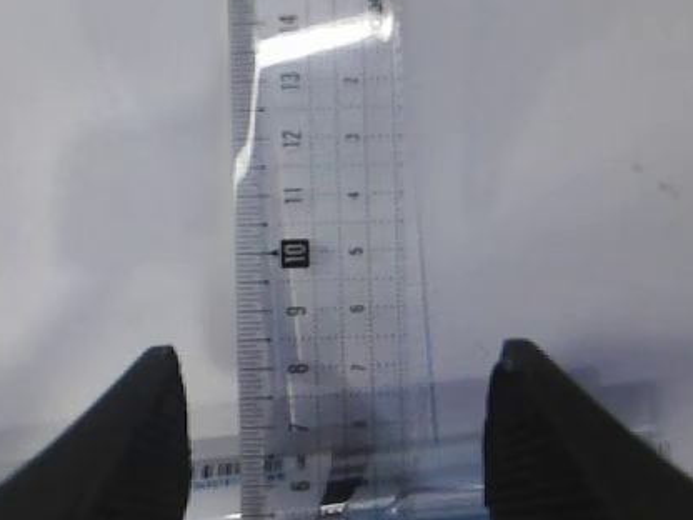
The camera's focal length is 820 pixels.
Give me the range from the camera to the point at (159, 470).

about 10 centimetres

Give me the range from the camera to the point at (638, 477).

about 8 centimetres

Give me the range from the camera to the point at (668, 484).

about 8 centimetres

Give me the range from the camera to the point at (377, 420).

about 15 centimetres

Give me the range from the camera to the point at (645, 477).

about 8 centimetres

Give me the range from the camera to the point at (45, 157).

about 14 centimetres

